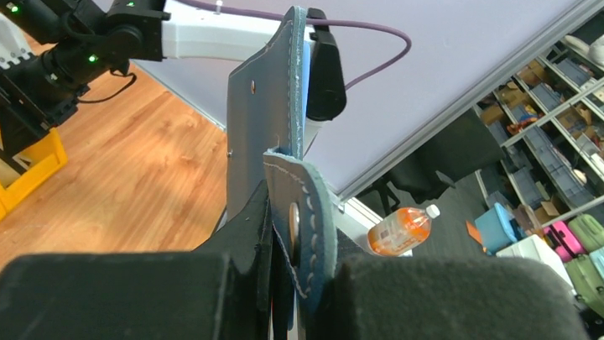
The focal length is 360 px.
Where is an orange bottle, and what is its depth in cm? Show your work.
Location: (402, 230)
Edge pixels: (394, 211), (415, 245)
Size in pixels = √((415 − 394)² + (245 − 211)²) = 40 px
True size ≈ 9.8 cm
Depth = focal length × true size ÷ size in pixels = 360 × 9.8 ÷ 40 = 88.2 cm
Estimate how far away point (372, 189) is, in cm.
283.1
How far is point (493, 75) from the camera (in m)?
0.795
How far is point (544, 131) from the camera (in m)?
4.874
